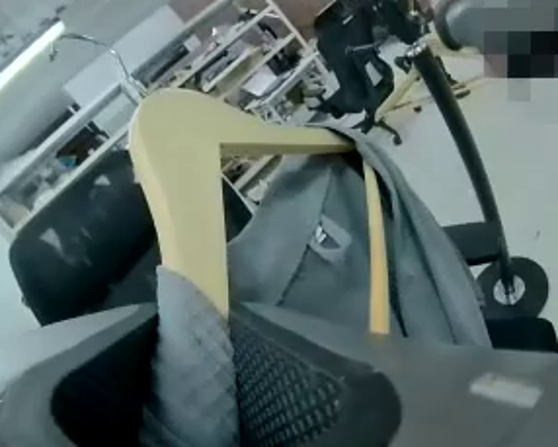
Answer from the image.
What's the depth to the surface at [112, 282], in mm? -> Roughly 448 mm.
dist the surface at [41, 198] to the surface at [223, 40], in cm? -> Roughly 258.9 cm.
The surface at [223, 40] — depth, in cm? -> Roughly 268.2 cm.
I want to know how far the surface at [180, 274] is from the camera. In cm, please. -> Roughly 10.0 cm.
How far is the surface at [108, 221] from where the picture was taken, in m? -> Roughly 0.445 m.
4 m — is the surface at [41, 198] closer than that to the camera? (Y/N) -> Y.
